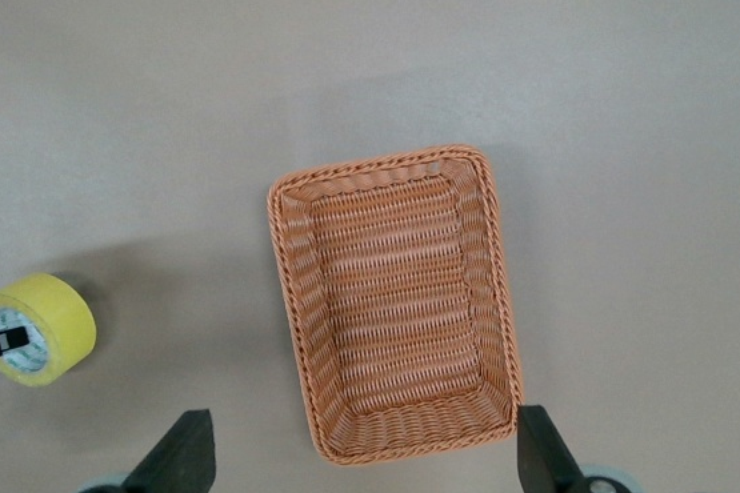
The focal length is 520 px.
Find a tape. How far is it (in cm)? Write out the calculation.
Position in the image: (38, 327)
Edges: (8, 285), (64, 372)
Apparent size = sqrt((64 - 8)^2 + (372 - 285)^2) = 103 px
Actual size ≈ 11.1 cm
Distance from the camera = focal length * actual size / apparent size = 520 * 11.1 / 103 = 56.0 cm
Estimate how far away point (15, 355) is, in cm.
55.4
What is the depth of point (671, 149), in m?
0.61
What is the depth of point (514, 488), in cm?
65.5
